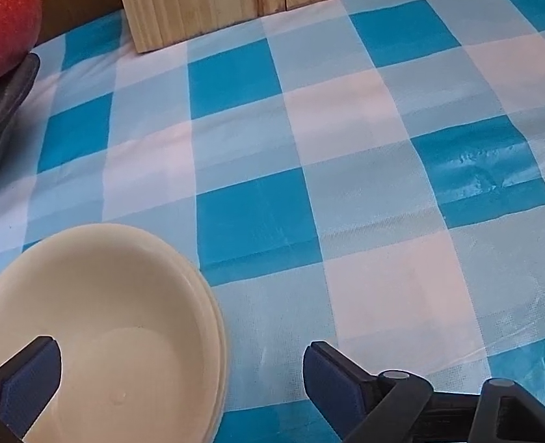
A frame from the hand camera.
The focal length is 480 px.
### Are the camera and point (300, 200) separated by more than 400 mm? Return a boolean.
False

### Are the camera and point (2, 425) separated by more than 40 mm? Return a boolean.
True

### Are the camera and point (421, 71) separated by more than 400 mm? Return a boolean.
False

